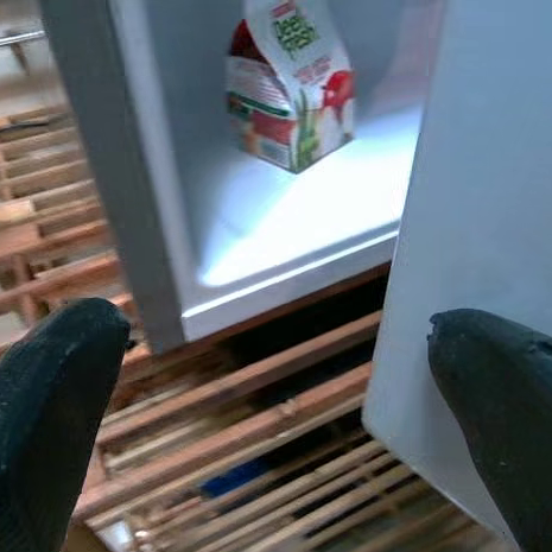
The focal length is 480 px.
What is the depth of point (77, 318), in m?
0.084
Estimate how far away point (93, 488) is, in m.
0.218
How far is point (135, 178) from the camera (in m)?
0.202
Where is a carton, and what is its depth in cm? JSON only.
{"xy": [290, 68], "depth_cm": 30.2}
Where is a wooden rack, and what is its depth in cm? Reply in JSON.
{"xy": [152, 487], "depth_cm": 22.4}
